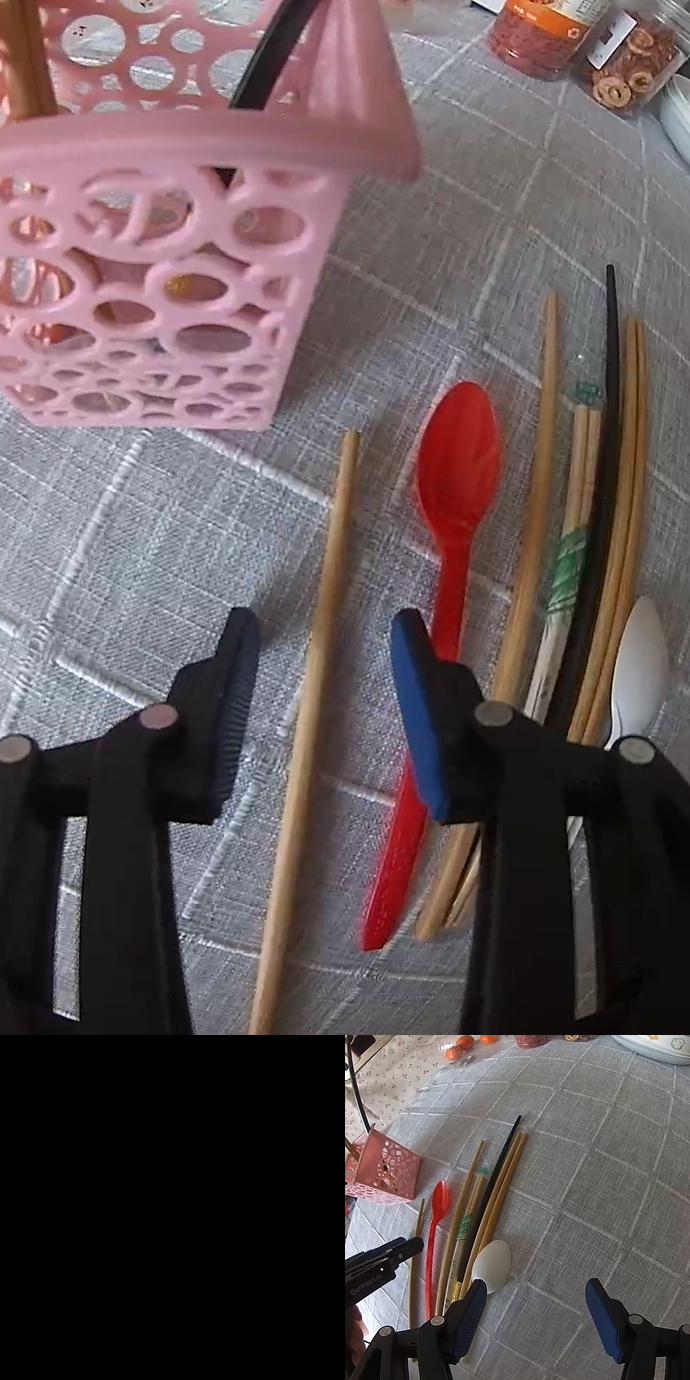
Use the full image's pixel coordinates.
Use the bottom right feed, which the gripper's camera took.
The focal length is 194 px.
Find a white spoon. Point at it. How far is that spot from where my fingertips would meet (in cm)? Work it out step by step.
Where the fingertips would meet: pixel (538, 1286), depth ≈ 12.9 cm
White spoon: pixel (491, 1263), depth ≈ 17.8 cm
Ahead = object depth − fingertip depth = 17.8 − 12.9 = 4.9 cm
Right of the fingertips ≈ -4.4 cm
Down from the fingertips ≈ -0.8 cm
Total distance = √(ahead² + right² + down²) = √(4.9² + (-4.4)² + (-0.8)²) = 6.6 cm
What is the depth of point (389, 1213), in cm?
23.4
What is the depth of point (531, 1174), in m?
0.187
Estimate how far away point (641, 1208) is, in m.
0.159
